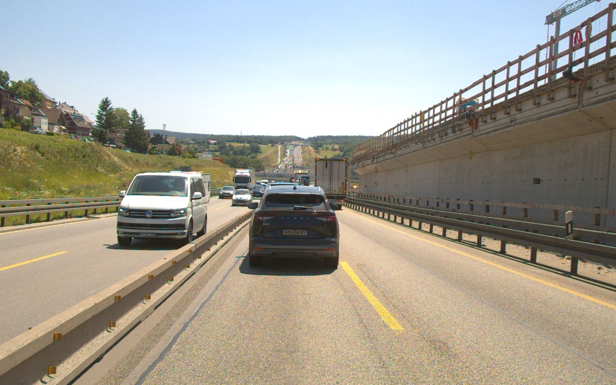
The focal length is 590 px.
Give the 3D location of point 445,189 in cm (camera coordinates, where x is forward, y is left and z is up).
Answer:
(3611, -843, 21)

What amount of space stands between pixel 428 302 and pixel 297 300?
182 cm

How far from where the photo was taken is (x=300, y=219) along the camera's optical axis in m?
10.8

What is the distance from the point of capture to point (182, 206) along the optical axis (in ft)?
52.1

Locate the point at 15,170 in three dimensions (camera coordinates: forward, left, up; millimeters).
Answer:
(53315, 26872, 1956)

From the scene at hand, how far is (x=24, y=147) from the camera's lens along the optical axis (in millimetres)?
70120

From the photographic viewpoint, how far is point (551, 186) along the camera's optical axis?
21.3 meters

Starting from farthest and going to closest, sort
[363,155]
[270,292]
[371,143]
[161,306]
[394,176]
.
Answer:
[363,155] → [371,143] → [394,176] → [270,292] → [161,306]

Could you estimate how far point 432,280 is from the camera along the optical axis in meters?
10.4

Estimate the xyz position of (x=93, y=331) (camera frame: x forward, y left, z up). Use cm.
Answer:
(523, 192, -119)

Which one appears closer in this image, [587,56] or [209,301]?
[209,301]

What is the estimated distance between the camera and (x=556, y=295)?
916 cm

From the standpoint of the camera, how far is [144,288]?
22.9 feet

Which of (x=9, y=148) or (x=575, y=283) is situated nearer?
(x=575, y=283)

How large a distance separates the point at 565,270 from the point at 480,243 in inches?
230

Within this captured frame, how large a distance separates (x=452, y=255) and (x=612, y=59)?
6750mm

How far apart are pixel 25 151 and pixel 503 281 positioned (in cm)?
6571

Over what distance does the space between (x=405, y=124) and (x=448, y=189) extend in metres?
8.97

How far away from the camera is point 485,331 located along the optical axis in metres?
6.51

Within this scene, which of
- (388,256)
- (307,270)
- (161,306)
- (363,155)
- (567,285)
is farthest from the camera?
(363,155)

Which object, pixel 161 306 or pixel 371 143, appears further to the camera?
pixel 371 143

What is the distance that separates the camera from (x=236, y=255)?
13.8 meters

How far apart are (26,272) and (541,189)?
59.8 feet
